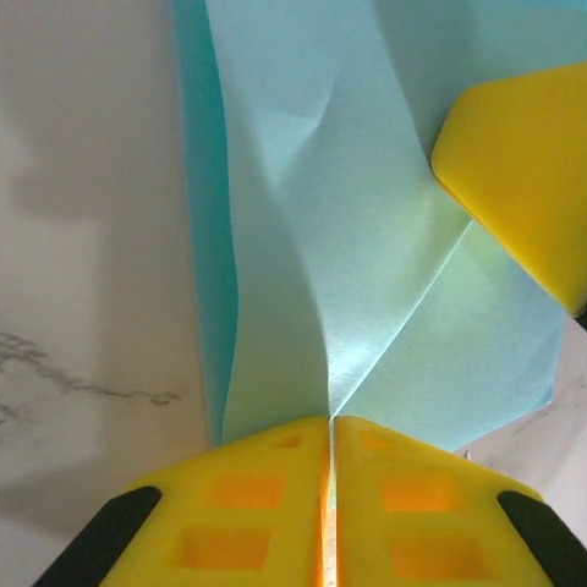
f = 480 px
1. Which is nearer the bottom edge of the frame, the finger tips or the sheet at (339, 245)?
The finger tips.
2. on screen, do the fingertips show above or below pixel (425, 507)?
Above.
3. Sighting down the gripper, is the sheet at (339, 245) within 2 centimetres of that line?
No.
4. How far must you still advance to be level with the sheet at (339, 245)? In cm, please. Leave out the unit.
0.6
